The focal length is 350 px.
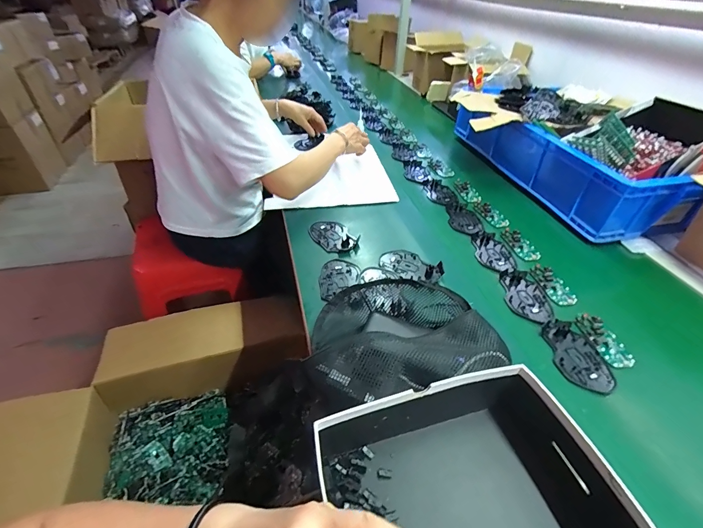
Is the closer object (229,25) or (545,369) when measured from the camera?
(545,369)

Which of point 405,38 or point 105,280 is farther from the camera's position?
point 405,38

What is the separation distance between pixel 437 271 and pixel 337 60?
2.273 meters

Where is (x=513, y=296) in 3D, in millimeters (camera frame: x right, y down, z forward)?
(279, 55, 596)

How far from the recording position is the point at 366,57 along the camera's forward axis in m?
2.023

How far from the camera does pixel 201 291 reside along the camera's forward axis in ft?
3.332

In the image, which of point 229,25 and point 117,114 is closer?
point 229,25

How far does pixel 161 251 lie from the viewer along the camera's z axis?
92.1 cm

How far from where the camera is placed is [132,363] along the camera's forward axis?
781 millimetres

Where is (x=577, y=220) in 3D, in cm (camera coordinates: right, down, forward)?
(48.5, -9.2, 74.1)

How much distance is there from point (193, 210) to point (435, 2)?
1.587m

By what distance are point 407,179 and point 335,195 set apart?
200 millimetres

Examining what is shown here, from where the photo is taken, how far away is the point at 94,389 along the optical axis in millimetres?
751

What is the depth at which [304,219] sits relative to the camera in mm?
751

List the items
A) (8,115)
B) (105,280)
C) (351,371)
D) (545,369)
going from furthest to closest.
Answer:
1. (8,115)
2. (105,280)
3. (545,369)
4. (351,371)

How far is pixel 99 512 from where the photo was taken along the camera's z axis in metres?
0.294

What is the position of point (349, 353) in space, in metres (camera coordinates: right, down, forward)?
(-0.003, 0.112, 0.433)

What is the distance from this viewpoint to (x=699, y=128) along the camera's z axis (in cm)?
72.1

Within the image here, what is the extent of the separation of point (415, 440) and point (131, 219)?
4.276 ft

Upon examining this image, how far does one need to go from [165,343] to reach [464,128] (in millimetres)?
1052

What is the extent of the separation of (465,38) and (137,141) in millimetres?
1506

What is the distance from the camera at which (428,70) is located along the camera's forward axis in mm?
1434

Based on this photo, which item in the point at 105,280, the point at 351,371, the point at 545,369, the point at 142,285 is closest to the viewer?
the point at 351,371
